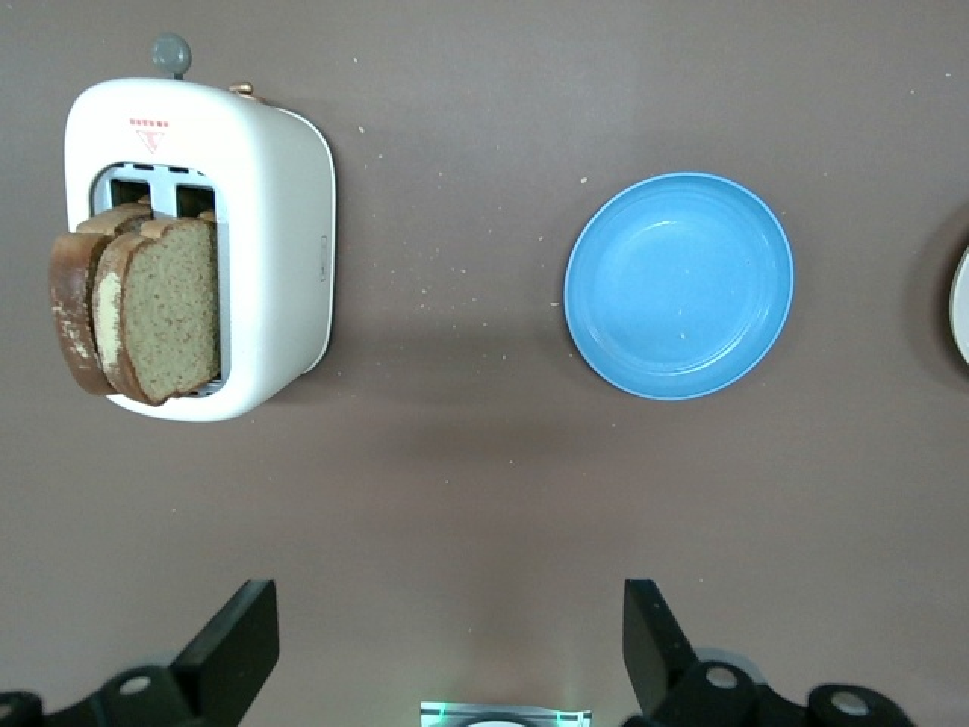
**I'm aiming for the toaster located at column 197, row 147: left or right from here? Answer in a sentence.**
It's left for the toaster located at column 197, row 147.

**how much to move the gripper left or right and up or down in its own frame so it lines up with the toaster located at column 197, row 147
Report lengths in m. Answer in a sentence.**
The in-plane displacement from the gripper axis to the toaster located at column 197, row 147 amounts to 0.167 meters left and 0.180 meters up.

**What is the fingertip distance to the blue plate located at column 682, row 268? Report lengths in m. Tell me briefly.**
My estimate: 0.426 meters.

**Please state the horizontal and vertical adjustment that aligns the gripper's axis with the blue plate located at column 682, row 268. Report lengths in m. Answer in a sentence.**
The gripper should go 0.180 meters right and 0.120 meters up.

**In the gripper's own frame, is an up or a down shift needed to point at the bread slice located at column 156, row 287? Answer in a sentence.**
It's up in the gripper's frame.

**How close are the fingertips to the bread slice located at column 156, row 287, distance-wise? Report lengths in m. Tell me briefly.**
0.273 meters away.

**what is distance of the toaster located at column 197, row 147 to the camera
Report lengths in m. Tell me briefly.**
Roughly 0.354 meters from the viewpoint.

